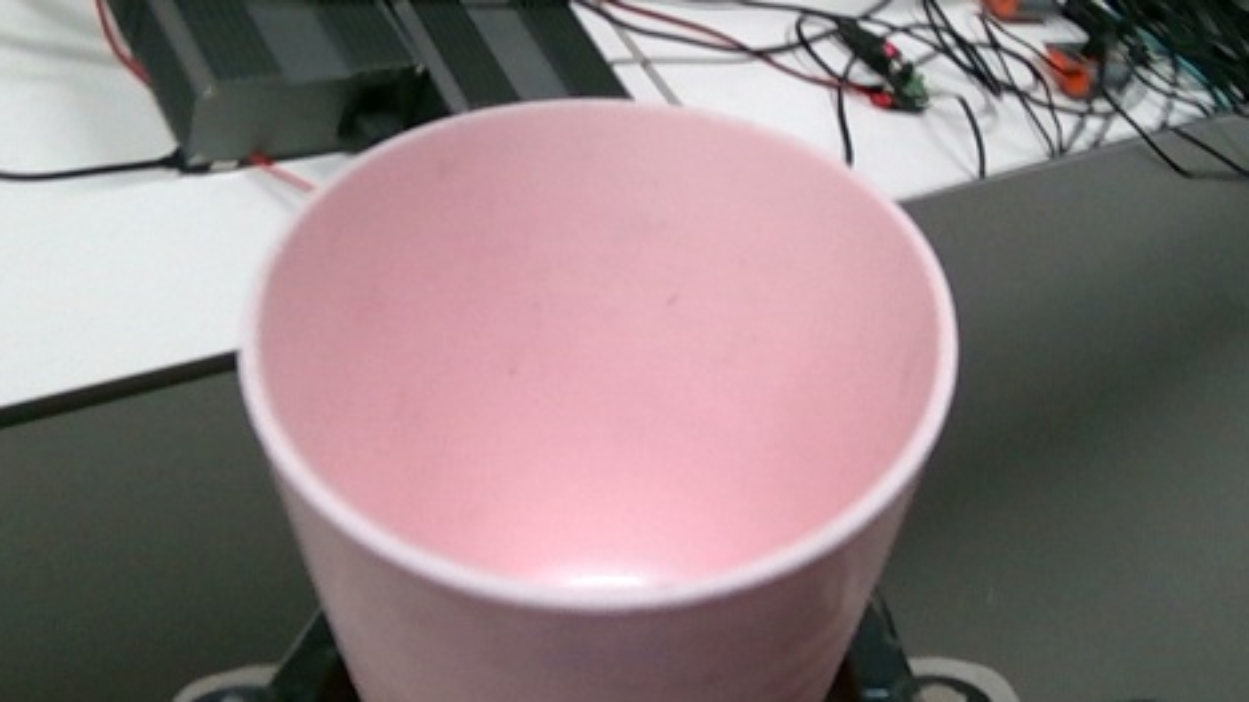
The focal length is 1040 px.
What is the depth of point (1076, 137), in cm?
95.8
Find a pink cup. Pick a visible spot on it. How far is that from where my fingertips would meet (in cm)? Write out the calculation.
Where the fingertips would meet: pixel (610, 648), depth ≈ 16.4 cm
Pink cup: pixel (599, 367), depth ≈ 14.7 cm
Forward = object depth − fingertip depth = 14.7 − 16.4 = -1.7 cm
Right of the fingertips ≈ -0.1 cm
Down from the fingertips ≈ -4.7 cm
Total distance = √(forward² + right² + down²) = √((-1.7)² + (-0.1)² + (-4.7)²) = 5.0 cm
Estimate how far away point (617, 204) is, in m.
0.134
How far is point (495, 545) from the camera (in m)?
0.156
